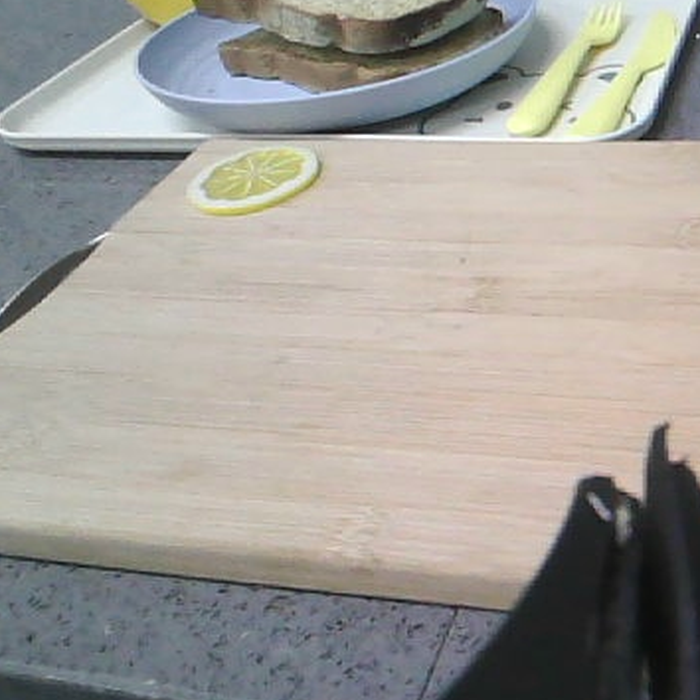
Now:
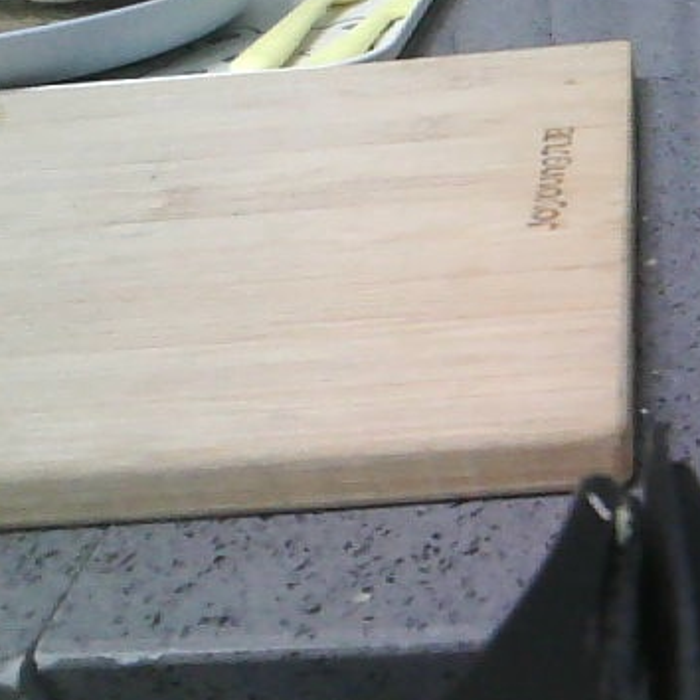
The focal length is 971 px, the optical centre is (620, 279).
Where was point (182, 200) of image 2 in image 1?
[489, 292]
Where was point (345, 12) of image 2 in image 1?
[600, 56]
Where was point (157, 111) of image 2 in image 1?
[454, 181]
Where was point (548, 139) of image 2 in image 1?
out of view
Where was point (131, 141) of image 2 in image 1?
[438, 214]
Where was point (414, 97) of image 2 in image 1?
[674, 191]
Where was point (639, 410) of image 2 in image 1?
out of view
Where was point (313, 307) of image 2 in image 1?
[608, 432]
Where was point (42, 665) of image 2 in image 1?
out of view
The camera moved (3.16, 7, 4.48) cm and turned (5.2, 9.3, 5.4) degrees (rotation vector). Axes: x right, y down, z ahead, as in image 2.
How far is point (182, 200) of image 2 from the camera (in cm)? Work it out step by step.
Same point in image 1: (489, 292)
Lens distortion: small
Corrected for the turn = (489, 292) rotated by (-5.2, -9.3, -5.4) degrees = (328, 403)
Parallax in y = 403 − 200 = 203 px
Pixels from centre = 403 − 279 = 124 px
Depth = (focal length × move down − pixels from centre × move ahead) / parallax = (971 × 7 − 124 × 4.48) / 203 = (6797 − 555.52) / 203 = 6241.48 / 203 = 30.7 cm
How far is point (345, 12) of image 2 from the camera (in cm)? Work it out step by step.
Same point in image 1: (600, 56)
Lens distortion: small
Corrected for the turn = (600, 56) rotated by (-5.2, -9.3, -5.4) degrees = (425, 154)
Parallax in y = 154 − 12 = 142 px
Pixels from centre = 154 − 279 = -125 px
Depth = (focal length × move down − pixels from centre × move ahead) / parallax = (971 × 7 − (-125) × 4.48) / 142 = (6797 − (-560)) / 142 = 7357 / 142 = 51.8 cm
